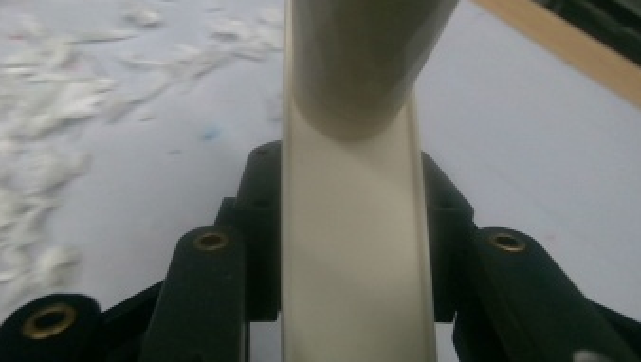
(1) Who is nearer to the camera, point (382, 213) or point (63, 258)?
Solution: Point (382, 213) sits closer.
(2) Which is closer: point (230, 29), point (374, 209)?
Solution: Point (374, 209) is in front.
(3) Estimate how far from the lens point (526, 160) is. (Unit: inches)
Solution: That's 11.0 inches.
(4) How far apart are point (63, 258) and point (164, 40) in real space, point to point (inches)?
Solution: Best guess: 6.0 inches.
(5) Say the depth of point (478, 84). (Unit: inches)
Solution: Around 12.2 inches.
(6) Say how far point (526, 160) is from point (382, 213). (Unit: inches)
Solution: Around 9.3 inches, point to point.
(7) How far does point (164, 40) lie from the point of view of this shot (inches)?
Solution: Around 10.4 inches.
(8) Can you measure point (478, 84) to point (374, 209) (inches)?
Solution: Looks like 10.4 inches.
